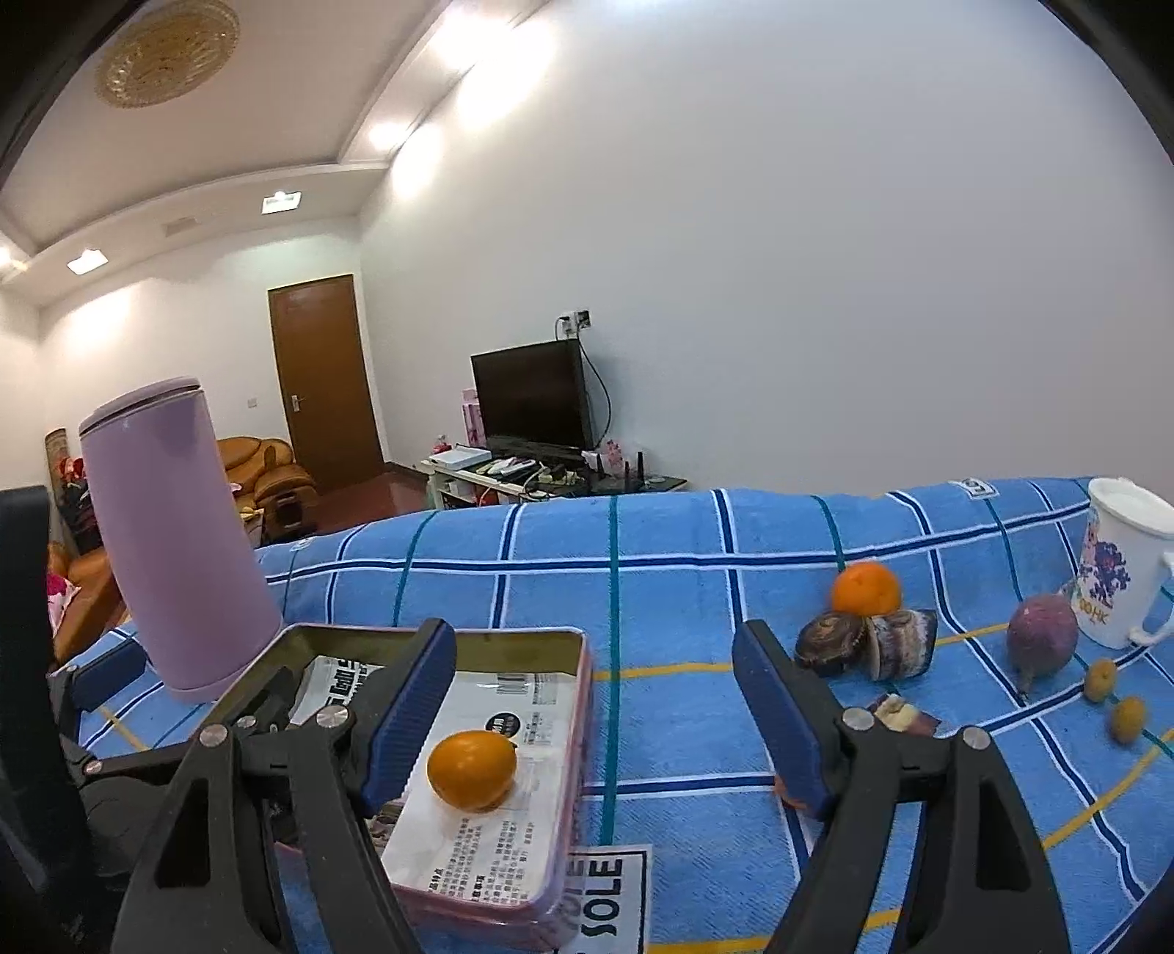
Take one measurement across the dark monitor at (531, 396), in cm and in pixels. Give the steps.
True size ≈ 43.3 cm
Edges: (524, 345), (539, 443)
Size in pixels = √((539 - 524)² + (443 - 345)²) = 99 px
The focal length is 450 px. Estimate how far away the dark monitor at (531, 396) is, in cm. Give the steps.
Depth = focal length × true size / size in pixels = 450 × 43.3 / 99 = 196.8 cm
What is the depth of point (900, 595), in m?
0.228
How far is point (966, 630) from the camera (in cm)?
21.6
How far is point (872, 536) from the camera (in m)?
0.274
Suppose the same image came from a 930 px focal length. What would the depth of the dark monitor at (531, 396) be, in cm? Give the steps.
Depth = focal length × true size / size in pixels = 930 × 43.3 / 99 = 406.8 cm
